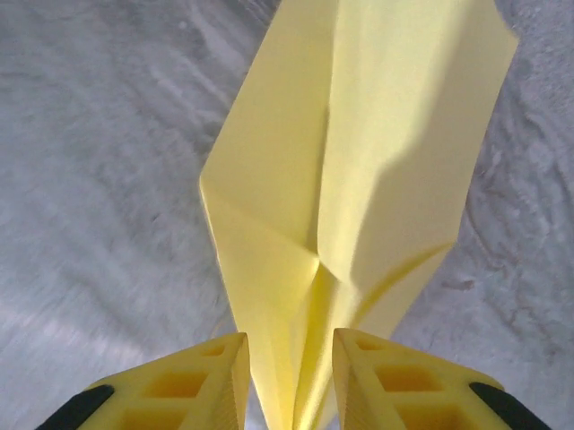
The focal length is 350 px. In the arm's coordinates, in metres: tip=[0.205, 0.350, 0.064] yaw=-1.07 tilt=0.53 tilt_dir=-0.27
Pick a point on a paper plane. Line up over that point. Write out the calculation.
Paper plane: pixel (360, 178)
Where the gripper would land: (244, 297)
Error right in the picture ~ 0.054 m
Error up in the picture ~ 0.047 m
Picture right, in the arm's axes = (cos(yaw), sin(yaw)) = (cos(-1.07), sin(-1.07)) = (0.480, -0.877)
Picture up, in the arm's axes = (-sin(yaw), cos(yaw)) = (0.877, 0.480)
Move = error right * picture right + error up * picture up = 0.054 * (0.480, -0.877) + 0.047 * (0.877, 0.480) = (0.067, -0.025) m
Goal = tip + move = (0.205, 0.350) + (0.067, -0.025) = (0.272, 0.325) m
Distance to move = sqrt(0.067**2 + (-0.025)**2) = 0.072 m
Lined up already (within 0.02 m)? 0.072 >= 0.02, so no
